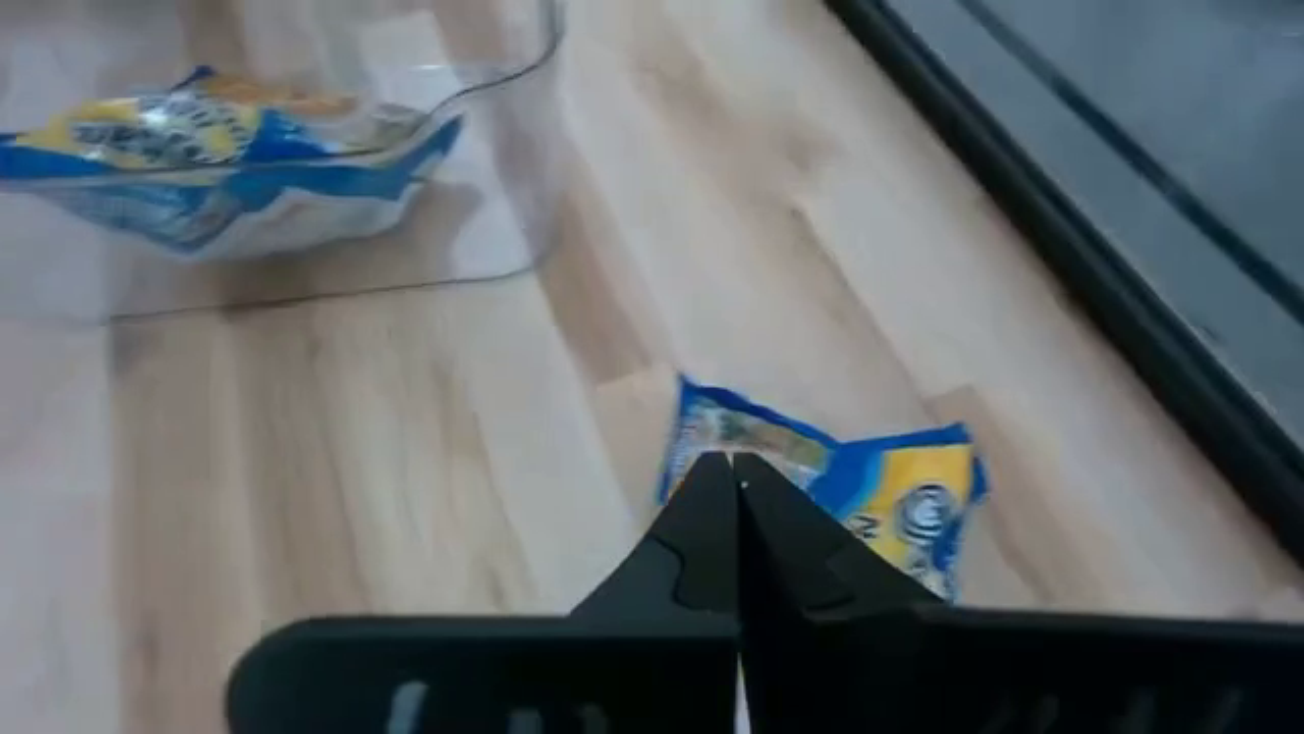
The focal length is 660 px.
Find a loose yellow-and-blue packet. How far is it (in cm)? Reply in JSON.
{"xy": [836, 484], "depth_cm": 23.7}
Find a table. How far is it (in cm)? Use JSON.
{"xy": [327, 490], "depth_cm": 25.3}
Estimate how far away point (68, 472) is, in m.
0.25
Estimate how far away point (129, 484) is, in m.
0.25
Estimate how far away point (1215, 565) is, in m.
0.25
